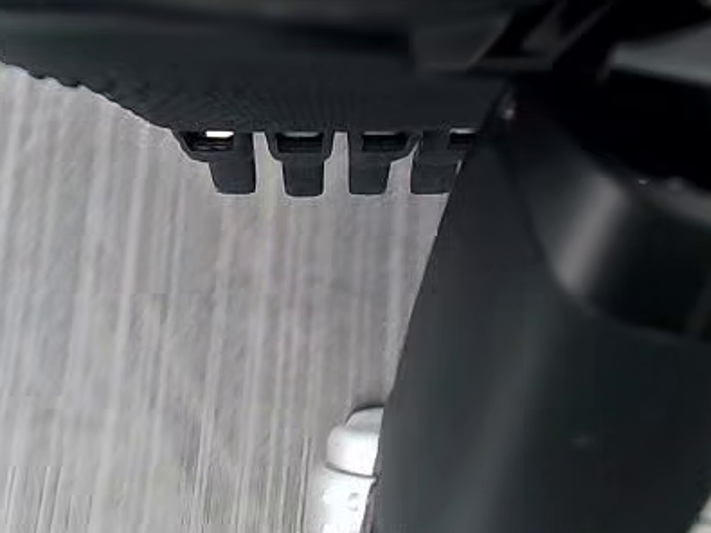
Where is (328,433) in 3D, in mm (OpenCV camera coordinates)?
(-30, 188, 597)

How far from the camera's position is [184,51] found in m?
0.057

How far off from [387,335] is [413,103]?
1.849 feet

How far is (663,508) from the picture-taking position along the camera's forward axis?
0.058m

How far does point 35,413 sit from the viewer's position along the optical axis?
581mm

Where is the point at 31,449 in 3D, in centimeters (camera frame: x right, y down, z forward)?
(-36.4, 20.5, 57.4)

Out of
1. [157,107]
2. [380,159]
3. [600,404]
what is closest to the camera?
[600,404]

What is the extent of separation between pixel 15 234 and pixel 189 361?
0.259m

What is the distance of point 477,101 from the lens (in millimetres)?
63

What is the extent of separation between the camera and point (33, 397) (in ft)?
1.915

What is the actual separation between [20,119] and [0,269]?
0.186 metres

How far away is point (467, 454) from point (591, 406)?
16 millimetres

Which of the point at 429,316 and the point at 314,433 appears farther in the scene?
the point at 314,433

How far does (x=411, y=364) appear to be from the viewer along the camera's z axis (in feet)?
0.240

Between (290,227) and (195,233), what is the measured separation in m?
0.113

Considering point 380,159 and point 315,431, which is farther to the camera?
point 315,431

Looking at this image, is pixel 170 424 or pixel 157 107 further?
pixel 170 424

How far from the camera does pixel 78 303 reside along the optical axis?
606mm

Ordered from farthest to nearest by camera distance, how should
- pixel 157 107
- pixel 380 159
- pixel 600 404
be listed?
pixel 380 159, pixel 157 107, pixel 600 404

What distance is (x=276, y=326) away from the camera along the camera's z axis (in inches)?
24.19

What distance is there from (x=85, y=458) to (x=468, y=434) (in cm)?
63.5

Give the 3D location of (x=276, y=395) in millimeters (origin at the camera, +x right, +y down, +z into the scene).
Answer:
(-90, 147, 600)

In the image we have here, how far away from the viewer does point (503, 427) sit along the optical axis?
56 millimetres
